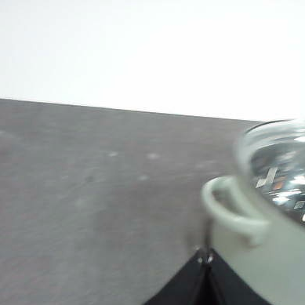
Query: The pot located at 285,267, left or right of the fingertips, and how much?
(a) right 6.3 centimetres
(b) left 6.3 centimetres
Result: a
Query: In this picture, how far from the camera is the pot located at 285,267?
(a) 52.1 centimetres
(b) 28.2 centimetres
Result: b
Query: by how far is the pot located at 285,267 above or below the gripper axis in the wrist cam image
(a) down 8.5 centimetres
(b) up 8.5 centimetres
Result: a
